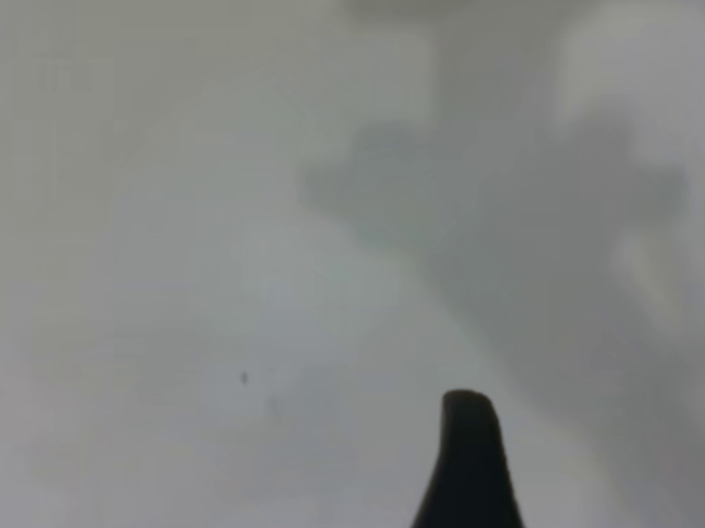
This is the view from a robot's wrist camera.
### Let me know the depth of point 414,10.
0.33 m.

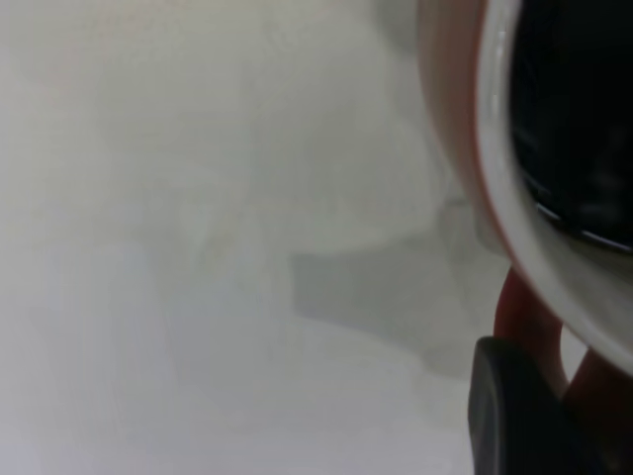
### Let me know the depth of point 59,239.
0.21 m.

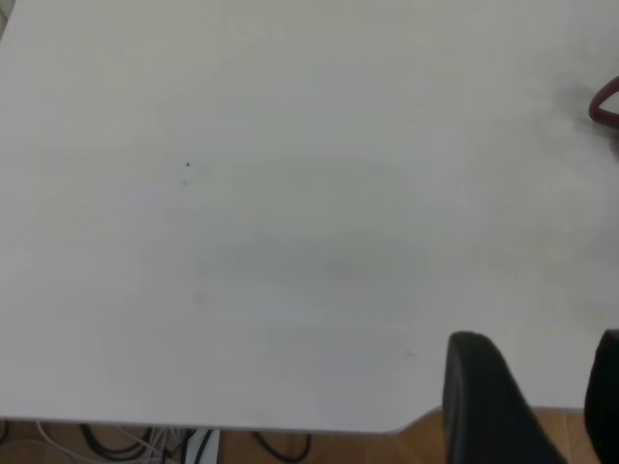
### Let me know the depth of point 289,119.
0.58 m.

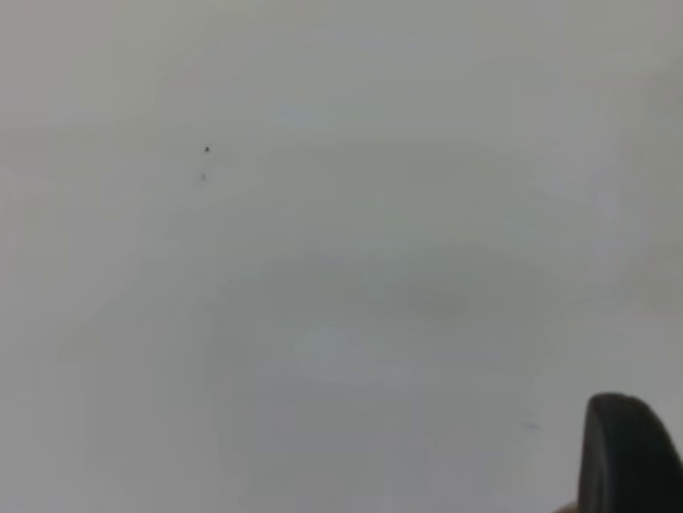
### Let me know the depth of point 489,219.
0.53 m.

